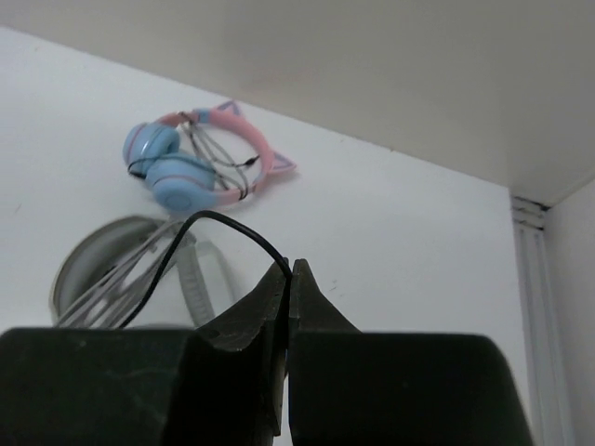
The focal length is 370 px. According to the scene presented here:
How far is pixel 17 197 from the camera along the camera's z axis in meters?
0.482

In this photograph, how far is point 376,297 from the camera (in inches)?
20.27

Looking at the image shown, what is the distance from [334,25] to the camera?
1.624 feet

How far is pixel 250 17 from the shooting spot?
512 millimetres

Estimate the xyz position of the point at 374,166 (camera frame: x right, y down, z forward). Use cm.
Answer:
(12.0, -9.4, 63.9)

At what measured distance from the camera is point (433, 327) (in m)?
0.510

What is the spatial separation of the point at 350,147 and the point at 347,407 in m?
0.642

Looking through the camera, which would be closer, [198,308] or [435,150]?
[198,308]

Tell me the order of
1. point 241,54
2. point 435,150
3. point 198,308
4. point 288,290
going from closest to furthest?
point 288,290
point 198,308
point 241,54
point 435,150

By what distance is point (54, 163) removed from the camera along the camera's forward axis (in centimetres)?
51.7

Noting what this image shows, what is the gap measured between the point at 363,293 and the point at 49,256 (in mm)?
410

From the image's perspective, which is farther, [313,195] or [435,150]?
[435,150]

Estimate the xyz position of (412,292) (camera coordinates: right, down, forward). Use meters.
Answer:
(0.155, 0.105, 0.531)

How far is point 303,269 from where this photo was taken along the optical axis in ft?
0.419

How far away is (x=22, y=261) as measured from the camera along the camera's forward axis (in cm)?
44.3

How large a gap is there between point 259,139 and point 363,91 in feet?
0.595

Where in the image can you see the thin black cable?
(212, 214)

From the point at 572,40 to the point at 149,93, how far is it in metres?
0.619
